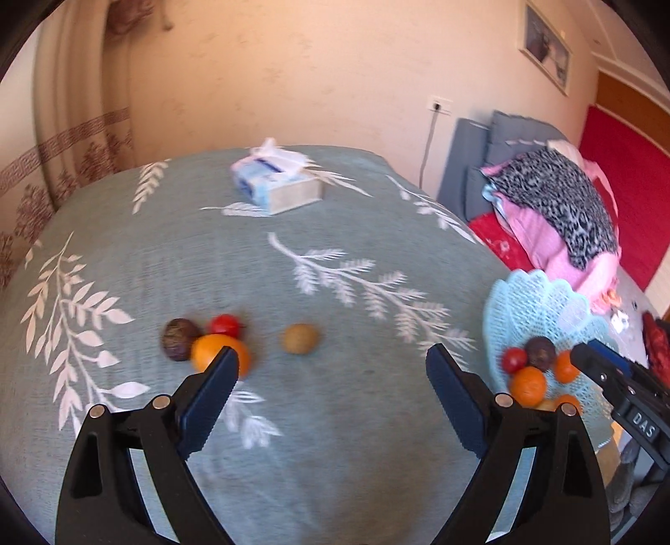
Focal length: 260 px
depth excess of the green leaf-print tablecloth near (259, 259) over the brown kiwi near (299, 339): 86 mm
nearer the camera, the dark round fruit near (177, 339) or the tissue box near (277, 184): The dark round fruit
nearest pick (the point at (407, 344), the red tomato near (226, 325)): The red tomato near (226, 325)
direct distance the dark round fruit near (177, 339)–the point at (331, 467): 152 mm
